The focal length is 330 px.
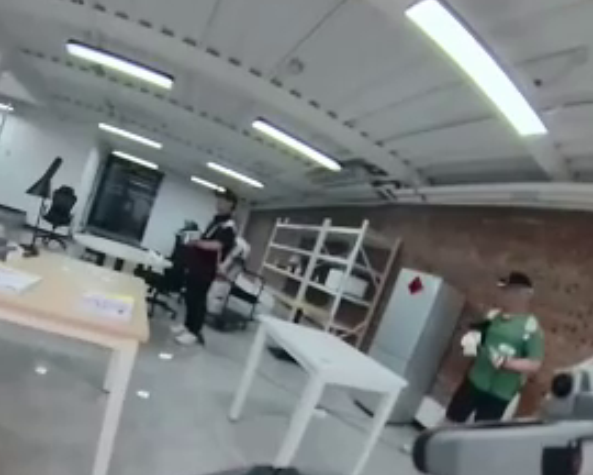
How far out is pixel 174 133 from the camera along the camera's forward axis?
5858 millimetres

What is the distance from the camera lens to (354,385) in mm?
1423

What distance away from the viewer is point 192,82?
13.429 feet

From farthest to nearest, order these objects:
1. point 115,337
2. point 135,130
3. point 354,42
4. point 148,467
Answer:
point 135,130
point 354,42
point 148,467
point 115,337

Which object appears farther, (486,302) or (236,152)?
(236,152)

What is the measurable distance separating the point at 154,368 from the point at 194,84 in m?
3.52

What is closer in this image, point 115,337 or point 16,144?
point 115,337

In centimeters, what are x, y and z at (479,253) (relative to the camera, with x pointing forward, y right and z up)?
(334.7, 194.4, -11.7)

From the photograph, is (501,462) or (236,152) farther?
(236,152)

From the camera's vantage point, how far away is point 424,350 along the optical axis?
2.92m

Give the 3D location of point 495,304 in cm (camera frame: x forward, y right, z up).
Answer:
(296.0, 194.3, -58.0)

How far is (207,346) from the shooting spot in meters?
3.33

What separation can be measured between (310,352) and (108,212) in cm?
585.6

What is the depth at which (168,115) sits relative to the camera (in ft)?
16.47

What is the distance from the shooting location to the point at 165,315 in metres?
3.89

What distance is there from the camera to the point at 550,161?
255.1 centimetres

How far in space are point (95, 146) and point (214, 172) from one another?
236.8 centimetres

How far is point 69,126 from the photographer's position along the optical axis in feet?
18.03

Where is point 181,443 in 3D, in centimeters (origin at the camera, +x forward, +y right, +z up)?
(148.1, -61.7, -108.9)

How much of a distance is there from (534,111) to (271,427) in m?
2.66

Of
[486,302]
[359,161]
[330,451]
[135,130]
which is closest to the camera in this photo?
[330,451]

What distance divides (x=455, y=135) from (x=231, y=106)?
9.376 feet

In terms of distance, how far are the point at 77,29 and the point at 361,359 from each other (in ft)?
14.48
